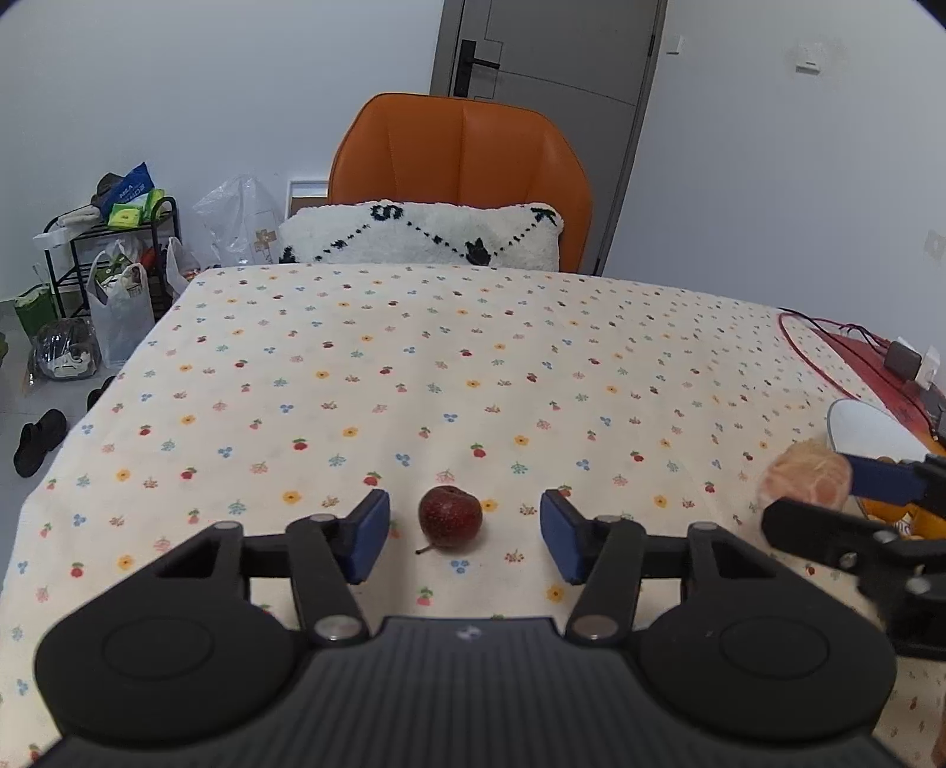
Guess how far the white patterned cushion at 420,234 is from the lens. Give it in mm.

645 millimetres

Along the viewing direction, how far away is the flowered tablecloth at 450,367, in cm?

26.9 centimetres

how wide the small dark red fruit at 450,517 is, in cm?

2.5 centimetres

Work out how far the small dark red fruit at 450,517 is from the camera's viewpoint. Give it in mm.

160 millimetres

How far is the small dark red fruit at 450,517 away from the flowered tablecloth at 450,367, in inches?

5.0 inches

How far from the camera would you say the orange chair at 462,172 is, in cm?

76.1 centimetres

